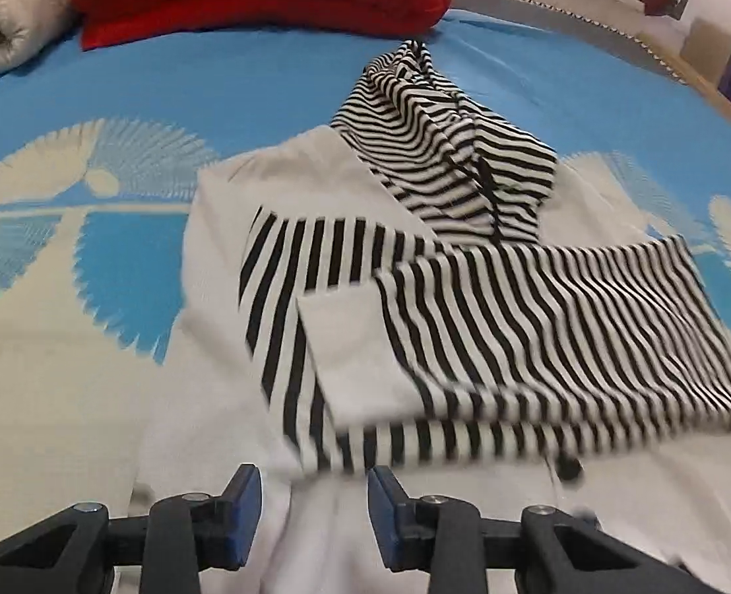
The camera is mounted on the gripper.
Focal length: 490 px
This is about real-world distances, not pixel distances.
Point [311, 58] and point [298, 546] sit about 61 centimeters from each other.
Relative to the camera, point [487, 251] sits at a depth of 37 centimeters.
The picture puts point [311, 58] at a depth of 63 centimeters.
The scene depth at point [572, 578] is 7 centimeters.
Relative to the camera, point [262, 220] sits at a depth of 38 centimeters.
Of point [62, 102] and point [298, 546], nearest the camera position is point [298, 546].
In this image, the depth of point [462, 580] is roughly 7 centimeters.
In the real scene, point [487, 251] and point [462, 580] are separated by 32 centimeters, point to point.
